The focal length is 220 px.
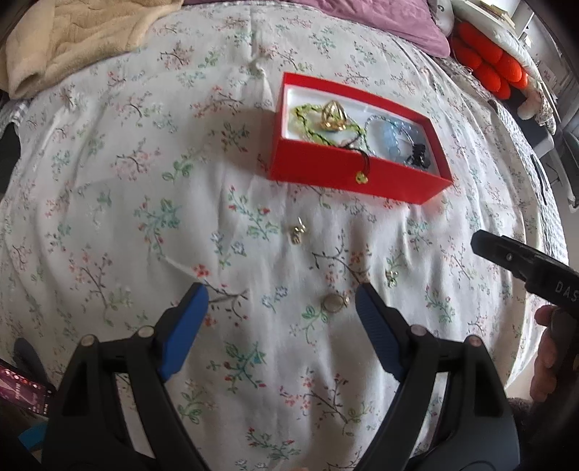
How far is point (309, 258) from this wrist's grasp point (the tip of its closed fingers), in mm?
55

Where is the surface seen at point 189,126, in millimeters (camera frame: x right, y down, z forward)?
(-91, -102, 195)

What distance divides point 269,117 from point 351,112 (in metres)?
0.088

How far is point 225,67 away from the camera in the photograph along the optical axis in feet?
0.800

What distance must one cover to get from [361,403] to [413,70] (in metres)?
0.517

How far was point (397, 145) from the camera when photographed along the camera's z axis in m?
0.190

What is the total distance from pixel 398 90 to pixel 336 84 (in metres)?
0.202

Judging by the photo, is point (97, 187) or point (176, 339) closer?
point (176, 339)

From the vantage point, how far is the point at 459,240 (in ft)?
0.676

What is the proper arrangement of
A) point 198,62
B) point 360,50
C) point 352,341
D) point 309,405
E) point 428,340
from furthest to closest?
point 360,50
point 198,62
point 352,341
point 309,405
point 428,340

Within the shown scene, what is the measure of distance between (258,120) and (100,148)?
18.6cm

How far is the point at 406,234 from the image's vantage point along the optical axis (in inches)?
7.88

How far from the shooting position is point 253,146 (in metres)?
0.206

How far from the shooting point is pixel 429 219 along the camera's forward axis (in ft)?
0.693

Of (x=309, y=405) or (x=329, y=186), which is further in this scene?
(x=329, y=186)

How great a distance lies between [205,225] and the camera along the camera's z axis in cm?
16.7

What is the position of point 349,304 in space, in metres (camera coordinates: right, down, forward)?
(0.057, 0.063, 0.170)

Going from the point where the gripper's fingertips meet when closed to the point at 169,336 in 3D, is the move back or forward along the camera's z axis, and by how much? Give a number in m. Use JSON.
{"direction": "back", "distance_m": 0.063}

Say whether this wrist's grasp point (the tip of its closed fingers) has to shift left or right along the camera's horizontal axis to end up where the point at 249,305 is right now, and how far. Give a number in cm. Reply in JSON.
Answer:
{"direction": "left", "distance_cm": 2.2}

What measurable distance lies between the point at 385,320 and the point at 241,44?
1.170 feet

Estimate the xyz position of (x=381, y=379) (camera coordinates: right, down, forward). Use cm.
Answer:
(8.9, 13.2, 14.5)

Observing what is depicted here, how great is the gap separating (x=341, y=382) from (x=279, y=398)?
51 mm

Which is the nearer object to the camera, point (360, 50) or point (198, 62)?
point (198, 62)

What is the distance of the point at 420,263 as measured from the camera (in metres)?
0.191

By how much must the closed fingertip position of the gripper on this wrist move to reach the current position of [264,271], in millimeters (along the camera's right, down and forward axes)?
(-11, -1, 37)

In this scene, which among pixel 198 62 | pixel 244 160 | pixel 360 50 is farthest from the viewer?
pixel 360 50

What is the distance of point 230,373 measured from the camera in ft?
0.434
